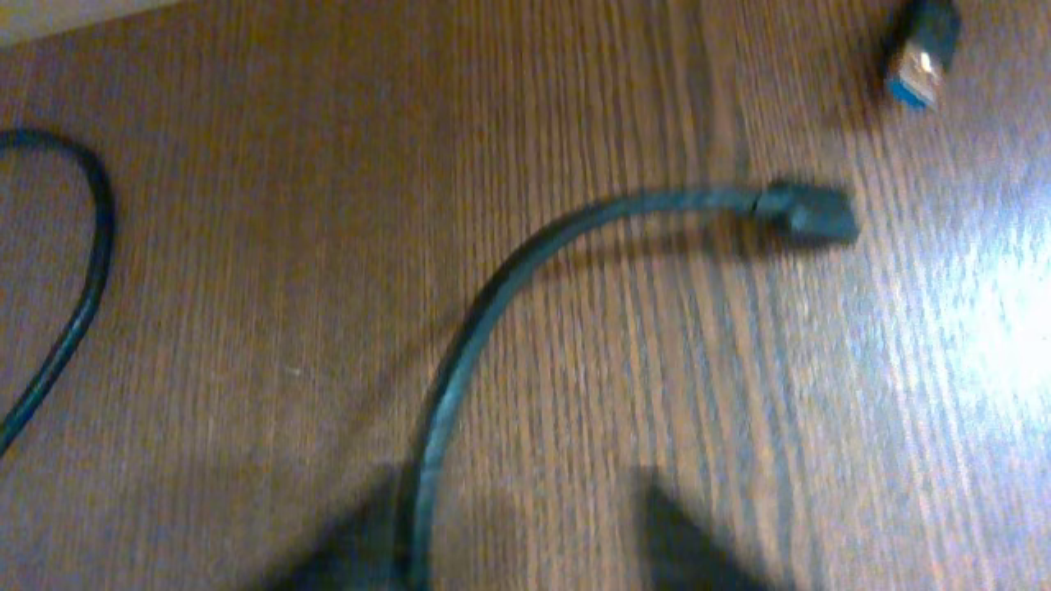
Q1. How much is the width of the plug at (808,212)?
A1. about 0.6 in

Q2. How long does the plug at (808,212) measure from end to end?
A2. about 1.0 in

